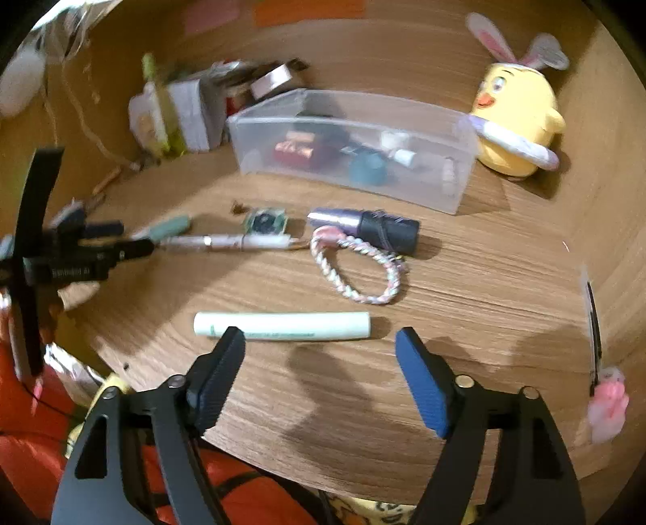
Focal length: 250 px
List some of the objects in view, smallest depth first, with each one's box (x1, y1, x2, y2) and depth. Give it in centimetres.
1. white tube: [194, 312, 370, 340]; 13.7 cm
2. black and purple tube: [308, 208, 420, 255]; 17.1 cm
3. braided bracelet: [310, 226, 401, 304]; 18.6 cm
4. clear plastic box: [228, 89, 478, 214]; 18.7 cm
5. white pen: [159, 234, 301, 250]; 19.7 cm

